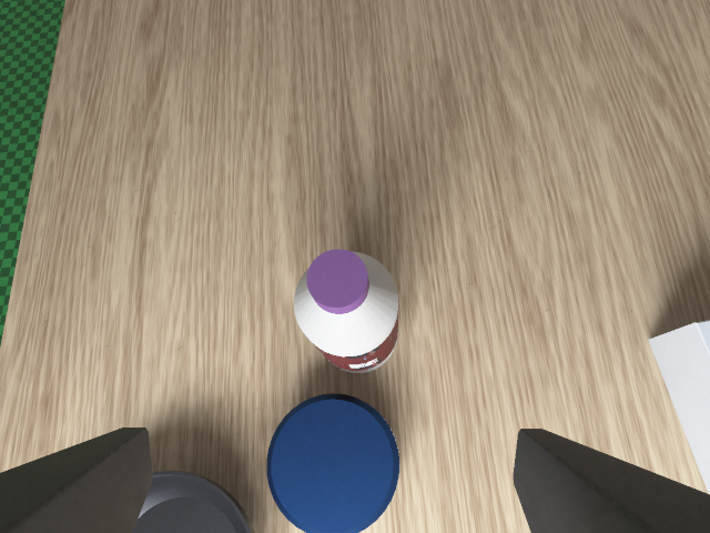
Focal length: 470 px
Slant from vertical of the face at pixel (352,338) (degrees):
32
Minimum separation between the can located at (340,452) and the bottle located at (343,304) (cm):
1.7
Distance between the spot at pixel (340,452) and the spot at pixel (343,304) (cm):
12.3
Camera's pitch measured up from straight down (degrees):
20
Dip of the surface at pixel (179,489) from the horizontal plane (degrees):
41
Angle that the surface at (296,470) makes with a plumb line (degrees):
90
